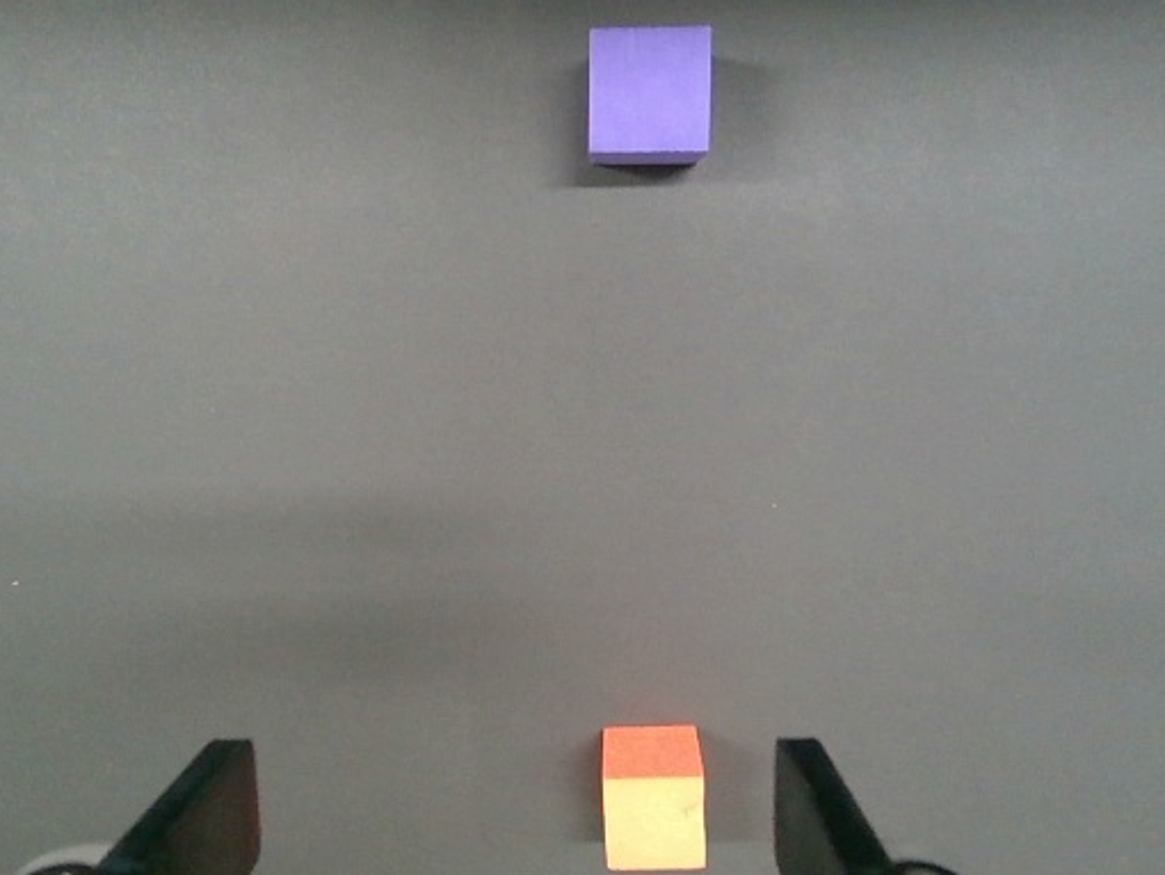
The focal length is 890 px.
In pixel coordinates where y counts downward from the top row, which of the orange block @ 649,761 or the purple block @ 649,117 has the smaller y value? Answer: The purple block.
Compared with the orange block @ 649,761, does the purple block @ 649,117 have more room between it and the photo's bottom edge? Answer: Yes.
